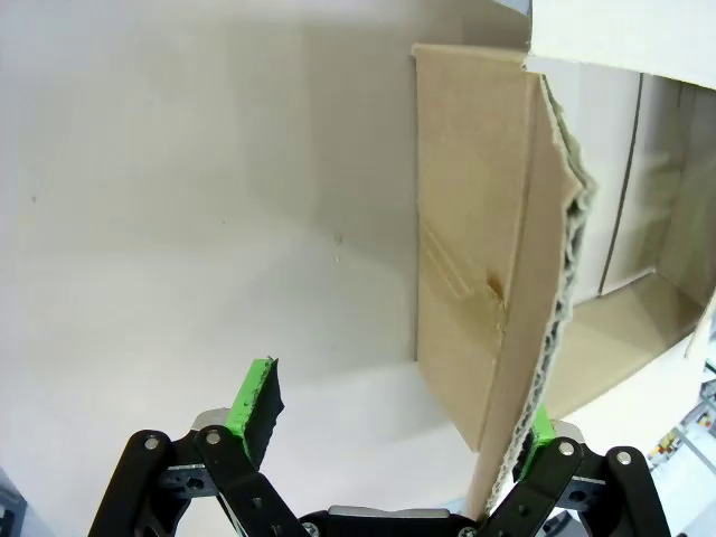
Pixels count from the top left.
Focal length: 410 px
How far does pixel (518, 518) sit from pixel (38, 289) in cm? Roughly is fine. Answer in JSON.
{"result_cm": 28}
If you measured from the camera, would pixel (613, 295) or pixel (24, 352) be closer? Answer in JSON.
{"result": "pixel (24, 352)"}
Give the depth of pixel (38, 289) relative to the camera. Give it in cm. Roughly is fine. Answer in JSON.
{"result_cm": 20}
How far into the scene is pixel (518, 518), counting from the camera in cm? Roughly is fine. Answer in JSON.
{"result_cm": 7}
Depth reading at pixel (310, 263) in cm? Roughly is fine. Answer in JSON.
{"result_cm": 26}
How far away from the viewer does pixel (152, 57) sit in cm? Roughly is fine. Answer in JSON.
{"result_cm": 17}
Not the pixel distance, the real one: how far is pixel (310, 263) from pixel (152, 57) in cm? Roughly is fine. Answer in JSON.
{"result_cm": 16}
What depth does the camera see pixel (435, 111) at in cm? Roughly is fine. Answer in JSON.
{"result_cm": 20}
